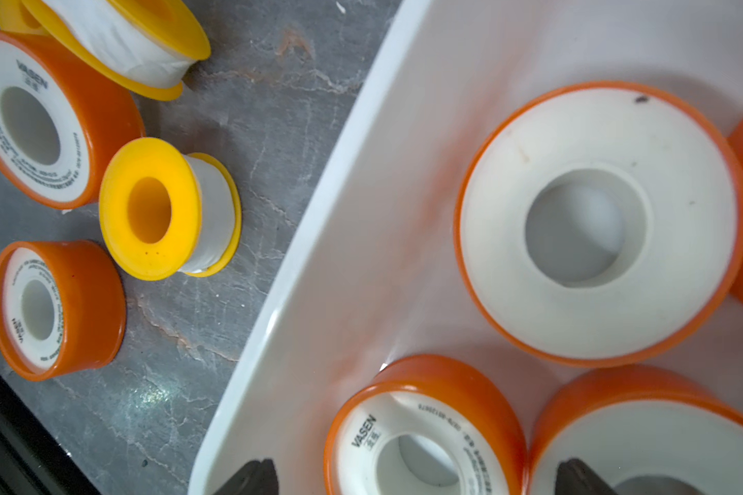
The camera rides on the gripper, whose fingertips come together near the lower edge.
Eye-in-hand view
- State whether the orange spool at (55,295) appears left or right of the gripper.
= left
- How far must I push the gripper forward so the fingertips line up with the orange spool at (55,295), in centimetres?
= 9.5
